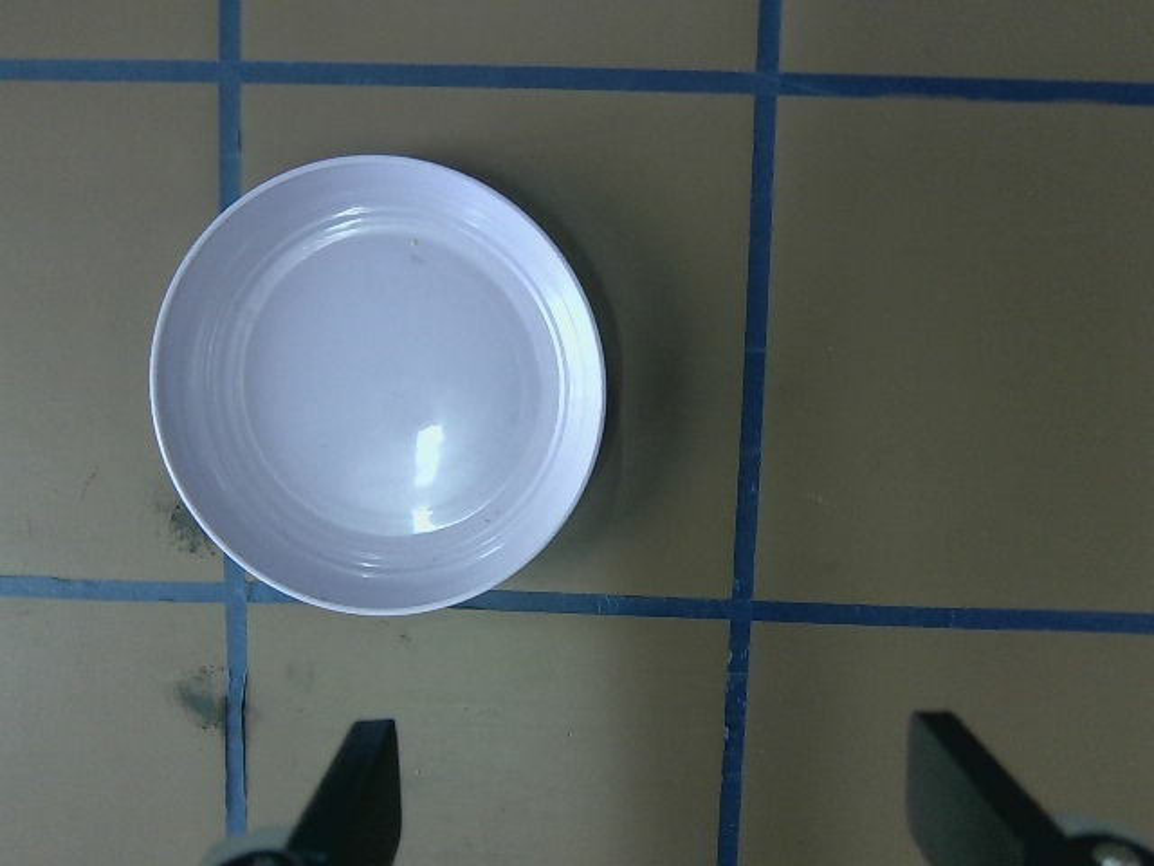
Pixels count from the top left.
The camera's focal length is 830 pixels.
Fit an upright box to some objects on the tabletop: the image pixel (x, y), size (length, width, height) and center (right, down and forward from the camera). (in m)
white plate: [377, 383], [0.195, 0.194, 0.023], [-0.087, -0.020, 0.379] m

